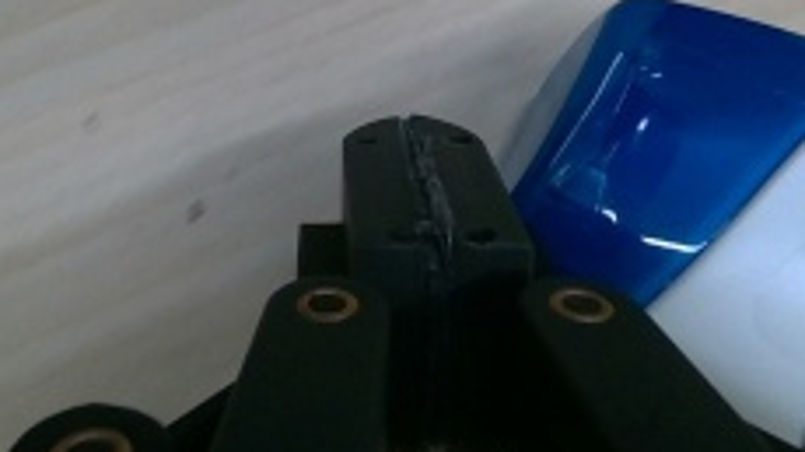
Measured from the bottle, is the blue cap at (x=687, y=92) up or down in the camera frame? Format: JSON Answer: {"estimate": "up"}
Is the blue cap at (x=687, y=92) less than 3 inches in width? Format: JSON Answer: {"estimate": true}
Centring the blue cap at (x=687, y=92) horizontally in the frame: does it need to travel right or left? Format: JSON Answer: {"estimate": "left"}
